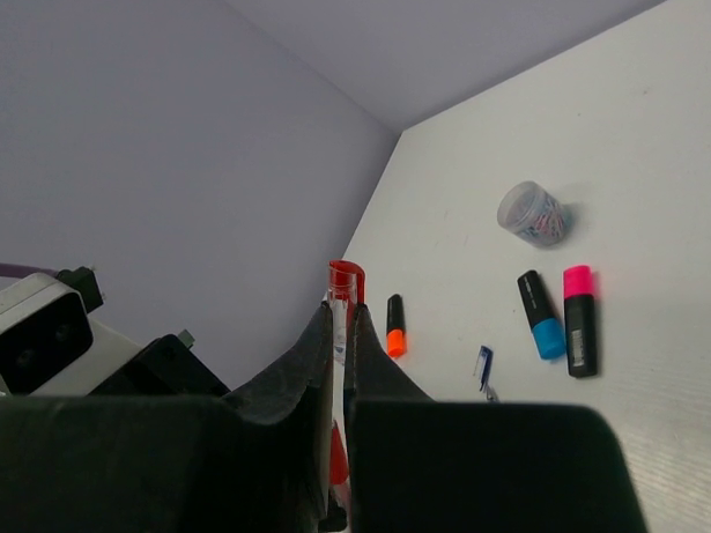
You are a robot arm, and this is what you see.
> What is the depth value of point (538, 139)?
59.2 centimetres
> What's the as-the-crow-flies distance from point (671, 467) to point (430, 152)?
65.1 centimetres
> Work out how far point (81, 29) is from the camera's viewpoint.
77.2 centimetres
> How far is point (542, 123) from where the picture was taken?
60.2 centimetres
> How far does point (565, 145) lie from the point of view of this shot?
54.3 centimetres
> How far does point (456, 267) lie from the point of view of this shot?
60.5 centimetres
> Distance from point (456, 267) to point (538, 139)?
20.1 centimetres
